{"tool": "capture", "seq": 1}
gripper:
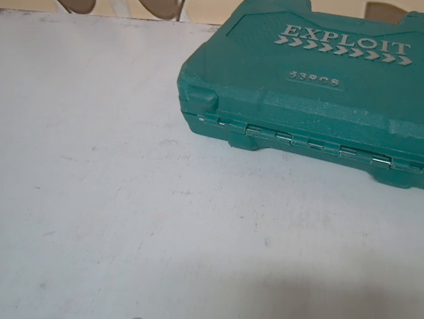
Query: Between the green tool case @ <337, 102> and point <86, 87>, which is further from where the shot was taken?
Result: Farther: point <86, 87>
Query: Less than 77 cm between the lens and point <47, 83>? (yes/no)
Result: yes
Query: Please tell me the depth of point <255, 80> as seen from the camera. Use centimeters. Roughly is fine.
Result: Its depth is about 22 cm.
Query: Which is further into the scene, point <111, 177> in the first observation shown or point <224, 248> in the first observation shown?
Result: Point <111, 177> in the first observation shown is more distant.
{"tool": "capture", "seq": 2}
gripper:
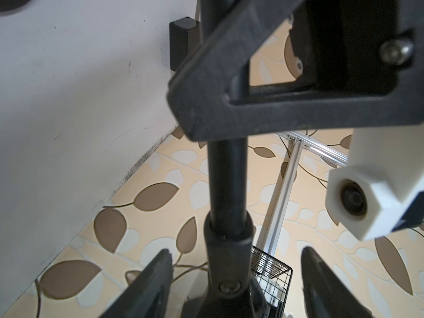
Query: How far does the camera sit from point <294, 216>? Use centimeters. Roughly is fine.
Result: Maybe 54 cm.
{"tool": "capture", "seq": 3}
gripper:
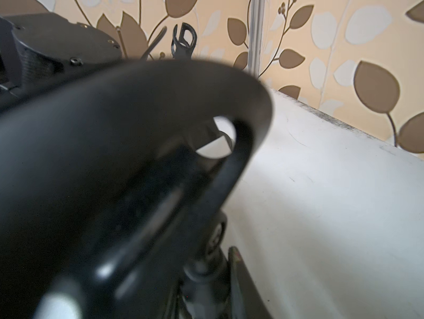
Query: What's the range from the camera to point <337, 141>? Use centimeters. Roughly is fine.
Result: Point <337, 141> sits about 39 cm away.
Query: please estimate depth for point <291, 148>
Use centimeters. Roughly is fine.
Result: The camera is 38 cm from point <291, 148>.
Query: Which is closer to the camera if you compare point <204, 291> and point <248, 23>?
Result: That would be point <204, 291>.
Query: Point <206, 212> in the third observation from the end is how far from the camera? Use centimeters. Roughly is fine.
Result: Around 21 cm.
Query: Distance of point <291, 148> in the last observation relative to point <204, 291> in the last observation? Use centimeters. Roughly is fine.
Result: 36 cm or so.
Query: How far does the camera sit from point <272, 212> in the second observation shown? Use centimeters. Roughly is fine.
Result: Estimated at 54 cm.
